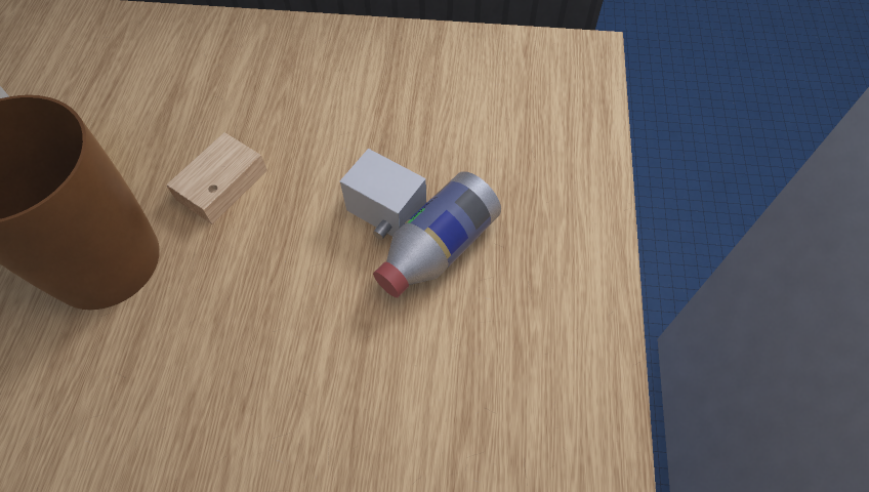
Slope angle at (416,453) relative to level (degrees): 0
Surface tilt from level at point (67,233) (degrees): 89
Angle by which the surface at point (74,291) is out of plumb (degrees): 5
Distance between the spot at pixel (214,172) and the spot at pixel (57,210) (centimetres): 17.6
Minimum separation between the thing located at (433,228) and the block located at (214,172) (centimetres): 16.2
